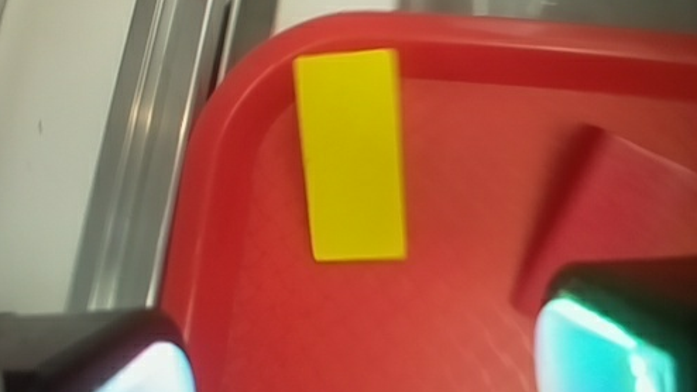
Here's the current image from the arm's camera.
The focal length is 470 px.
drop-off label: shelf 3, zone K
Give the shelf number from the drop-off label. Shelf 3
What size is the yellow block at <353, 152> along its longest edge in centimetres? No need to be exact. 6 centimeters
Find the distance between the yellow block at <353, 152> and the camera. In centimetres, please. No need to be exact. 14 centimeters
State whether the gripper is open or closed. The gripper is open.
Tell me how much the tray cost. Can't tell from the photo.
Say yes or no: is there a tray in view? Yes, there is.
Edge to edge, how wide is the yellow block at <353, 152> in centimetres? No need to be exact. 3 centimeters
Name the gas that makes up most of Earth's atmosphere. Nitrogen
